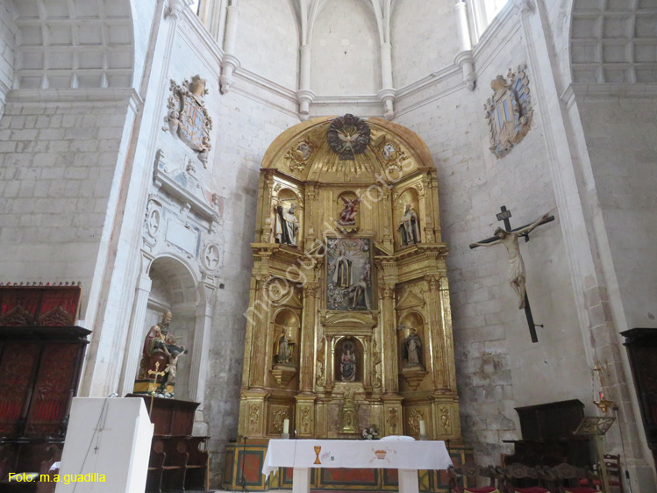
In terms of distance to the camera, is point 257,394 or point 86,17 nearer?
point 86,17

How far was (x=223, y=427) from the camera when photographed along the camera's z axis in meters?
10.6

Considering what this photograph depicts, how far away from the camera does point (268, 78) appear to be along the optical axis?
14627 millimetres

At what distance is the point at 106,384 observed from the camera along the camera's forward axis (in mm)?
7530

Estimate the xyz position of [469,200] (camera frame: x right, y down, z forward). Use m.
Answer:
(3.51, -1.15, 12.11)

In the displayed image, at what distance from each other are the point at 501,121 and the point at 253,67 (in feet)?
24.3

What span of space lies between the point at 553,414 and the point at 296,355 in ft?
18.6

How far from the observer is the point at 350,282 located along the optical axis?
12156 mm

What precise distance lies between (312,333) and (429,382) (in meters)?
2.89

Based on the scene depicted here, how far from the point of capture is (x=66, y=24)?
880 centimetres

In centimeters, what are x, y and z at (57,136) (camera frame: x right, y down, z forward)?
(-479, -195, 861)

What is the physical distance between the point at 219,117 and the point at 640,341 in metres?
10.6

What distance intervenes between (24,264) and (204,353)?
13.4 feet

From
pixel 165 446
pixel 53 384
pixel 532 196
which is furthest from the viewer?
pixel 532 196

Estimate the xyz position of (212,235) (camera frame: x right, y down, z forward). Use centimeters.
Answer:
(-275, -26, 1156)

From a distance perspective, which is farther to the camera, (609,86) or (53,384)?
(609,86)

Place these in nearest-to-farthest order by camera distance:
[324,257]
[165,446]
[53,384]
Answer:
1. [53,384]
2. [165,446]
3. [324,257]

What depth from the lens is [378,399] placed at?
1109cm

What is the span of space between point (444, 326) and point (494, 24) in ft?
25.1

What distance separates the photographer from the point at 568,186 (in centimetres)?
845

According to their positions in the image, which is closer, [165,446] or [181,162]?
[165,446]

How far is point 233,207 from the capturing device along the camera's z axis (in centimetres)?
1231

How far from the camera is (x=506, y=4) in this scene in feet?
38.4
